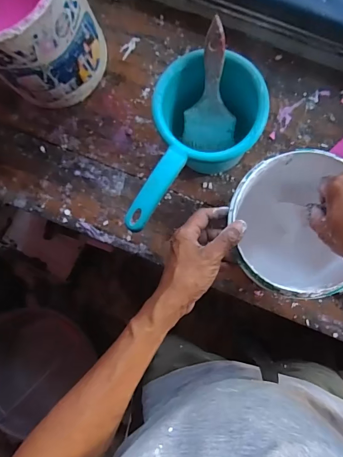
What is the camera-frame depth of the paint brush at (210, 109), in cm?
49.2
